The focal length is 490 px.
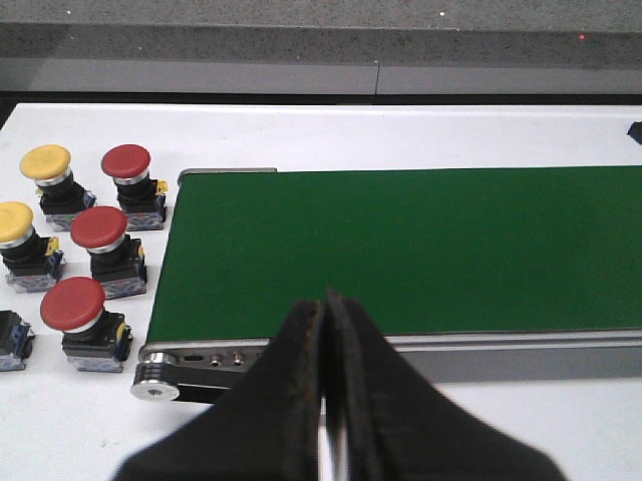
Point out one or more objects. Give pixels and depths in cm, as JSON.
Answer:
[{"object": "green belt", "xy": [401, 252], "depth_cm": 34.9}]

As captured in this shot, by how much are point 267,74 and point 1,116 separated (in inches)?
11.78

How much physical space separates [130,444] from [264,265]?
0.145 m

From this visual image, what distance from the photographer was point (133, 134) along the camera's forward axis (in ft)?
1.750

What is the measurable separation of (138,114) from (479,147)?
378mm

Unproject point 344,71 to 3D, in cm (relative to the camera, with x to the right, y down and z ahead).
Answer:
(2.5, -16.3, 54.8)

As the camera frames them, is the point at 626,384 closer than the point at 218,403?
No

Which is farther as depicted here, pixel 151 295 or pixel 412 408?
pixel 151 295

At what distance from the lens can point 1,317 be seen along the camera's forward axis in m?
0.344

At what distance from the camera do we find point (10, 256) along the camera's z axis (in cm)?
36.5

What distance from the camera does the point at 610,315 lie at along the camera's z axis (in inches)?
12.47

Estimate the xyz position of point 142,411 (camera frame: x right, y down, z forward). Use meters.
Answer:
(-0.123, 0.133, 0.341)

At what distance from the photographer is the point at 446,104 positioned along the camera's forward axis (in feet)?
1.909

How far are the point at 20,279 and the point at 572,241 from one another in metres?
0.418

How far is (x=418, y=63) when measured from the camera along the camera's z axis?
0.539 metres

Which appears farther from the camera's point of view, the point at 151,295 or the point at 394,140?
the point at 394,140

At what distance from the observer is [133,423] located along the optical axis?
33.6 centimetres

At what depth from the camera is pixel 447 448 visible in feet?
0.195
